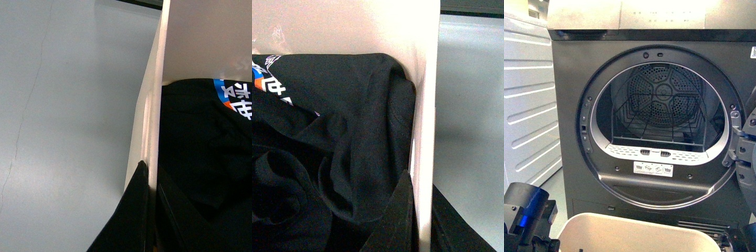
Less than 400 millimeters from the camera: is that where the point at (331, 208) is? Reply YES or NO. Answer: YES.
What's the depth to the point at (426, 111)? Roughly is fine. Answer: Around 71 millimeters.
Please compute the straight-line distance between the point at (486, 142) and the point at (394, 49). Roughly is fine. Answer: Around 190 millimeters.
